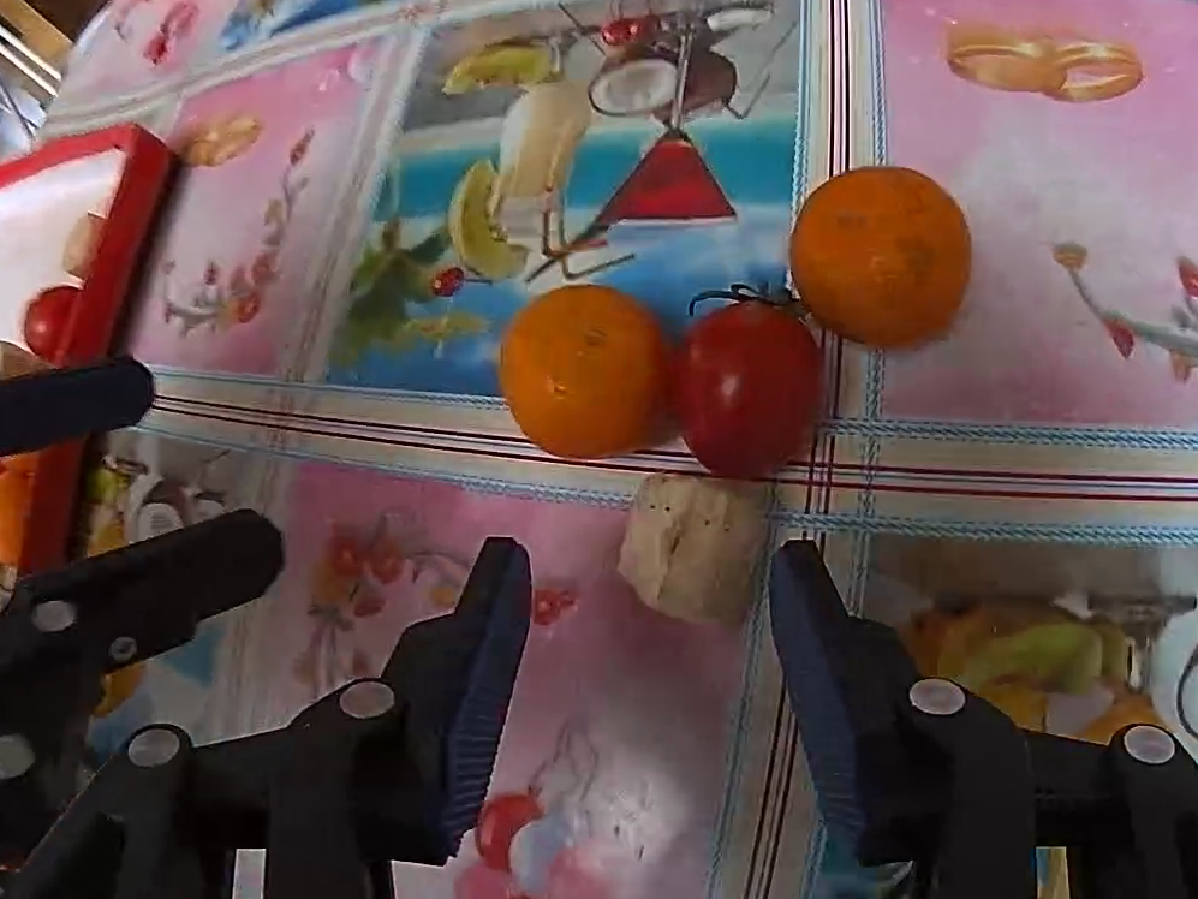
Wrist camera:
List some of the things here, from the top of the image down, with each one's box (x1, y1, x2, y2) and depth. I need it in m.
- orange fruit: [789, 167, 972, 349], 0.127 m
- beige root vegetable piece: [62, 213, 106, 282], 0.228 m
- orange fruit: [499, 285, 666, 459], 0.137 m
- red tomato: [22, 285, 79, 364], 0.211 m
- red tomato: [672, 298, 822, 478], 0.128 m
- beige root vegetable piece: [619, 475, 765, 625], 0.122 m
- red tomato: [475, 791, 544, 873], 0.138 m

